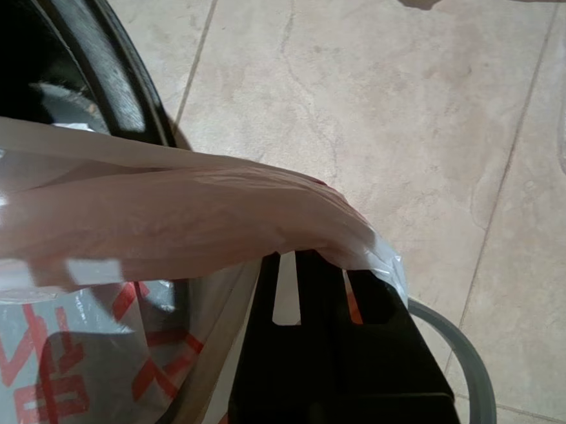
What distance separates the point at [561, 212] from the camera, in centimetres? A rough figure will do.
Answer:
40 centimetres
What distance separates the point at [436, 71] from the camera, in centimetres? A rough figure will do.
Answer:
39 centimetres
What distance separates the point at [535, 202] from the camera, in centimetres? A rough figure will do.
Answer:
40 centimetres
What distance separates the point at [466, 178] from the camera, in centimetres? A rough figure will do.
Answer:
39 centimetres
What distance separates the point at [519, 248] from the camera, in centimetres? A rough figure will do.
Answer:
40 centimetres
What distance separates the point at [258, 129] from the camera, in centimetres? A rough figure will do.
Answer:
37 centimetres
